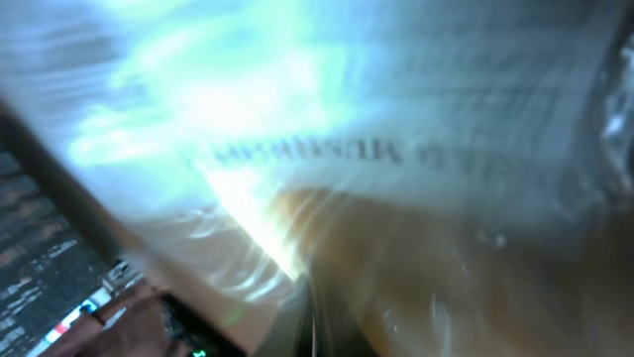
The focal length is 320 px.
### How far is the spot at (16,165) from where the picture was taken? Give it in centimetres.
40.2 cm.

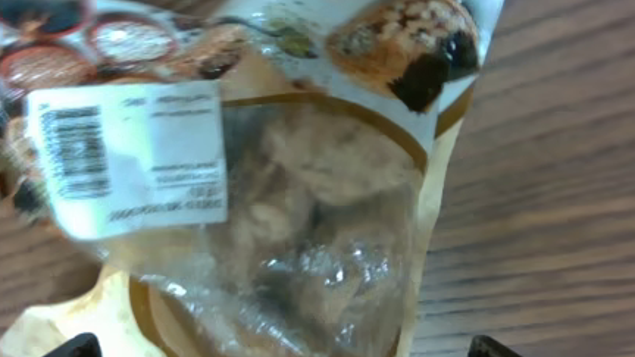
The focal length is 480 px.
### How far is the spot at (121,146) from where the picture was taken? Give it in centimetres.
12.1 cm.

